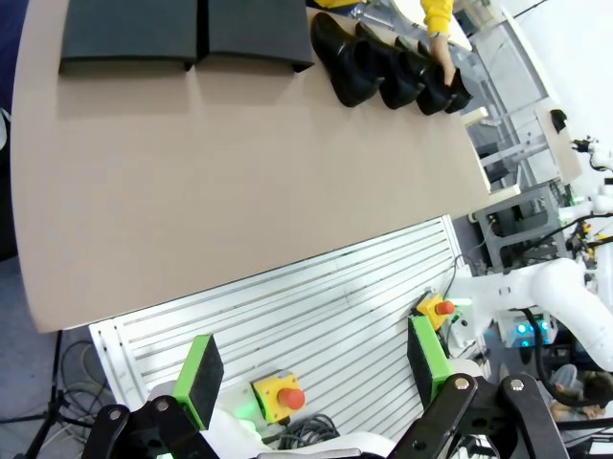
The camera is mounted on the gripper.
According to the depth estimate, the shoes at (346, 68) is 664 millimetres from the camera.
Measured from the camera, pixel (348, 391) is 731 millimetres away.
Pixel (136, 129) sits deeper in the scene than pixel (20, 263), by 127 millimetres.
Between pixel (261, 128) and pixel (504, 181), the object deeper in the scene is pixel (504, 181).
